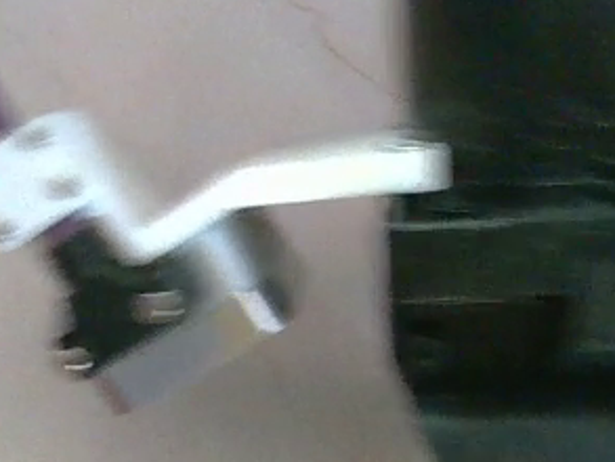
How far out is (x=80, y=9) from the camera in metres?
0.29

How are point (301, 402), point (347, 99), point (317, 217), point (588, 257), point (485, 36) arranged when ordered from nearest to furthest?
1. point (588, 257)
2. point (485, 36)
3. point (301, 402)
4. point (317, 217)
5. point (347, 99)

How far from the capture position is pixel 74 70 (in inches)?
10.92

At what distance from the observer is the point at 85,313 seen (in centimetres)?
13.7

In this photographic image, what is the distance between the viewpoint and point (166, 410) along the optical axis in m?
0.21

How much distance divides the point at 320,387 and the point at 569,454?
98 millimetres

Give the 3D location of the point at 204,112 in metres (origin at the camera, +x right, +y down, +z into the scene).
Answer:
(-0.034, -0.038, 0.272)

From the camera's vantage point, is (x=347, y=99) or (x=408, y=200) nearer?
(x=408, y=200)

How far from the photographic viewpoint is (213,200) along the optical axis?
0.14m

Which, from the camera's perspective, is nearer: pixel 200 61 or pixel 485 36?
pixel 485 36

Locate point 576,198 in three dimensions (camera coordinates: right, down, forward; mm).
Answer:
(38, -4, 119)

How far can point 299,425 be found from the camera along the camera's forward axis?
0.21 metres

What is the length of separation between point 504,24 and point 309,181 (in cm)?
3.7

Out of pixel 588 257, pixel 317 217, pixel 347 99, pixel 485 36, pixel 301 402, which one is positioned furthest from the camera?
pixel 347 99

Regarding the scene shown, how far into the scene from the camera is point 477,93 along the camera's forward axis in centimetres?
12.6

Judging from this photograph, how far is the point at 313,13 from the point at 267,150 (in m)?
0.07

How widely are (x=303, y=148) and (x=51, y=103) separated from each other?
0.08 m

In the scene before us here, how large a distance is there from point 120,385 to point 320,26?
0.638 ft

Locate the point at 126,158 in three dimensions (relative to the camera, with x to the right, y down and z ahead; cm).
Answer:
(-5.6, -2.2, 25.7)

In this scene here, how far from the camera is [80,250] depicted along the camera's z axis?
134mm

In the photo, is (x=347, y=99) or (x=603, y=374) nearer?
(x=603, y=374)

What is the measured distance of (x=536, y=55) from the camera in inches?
4.74
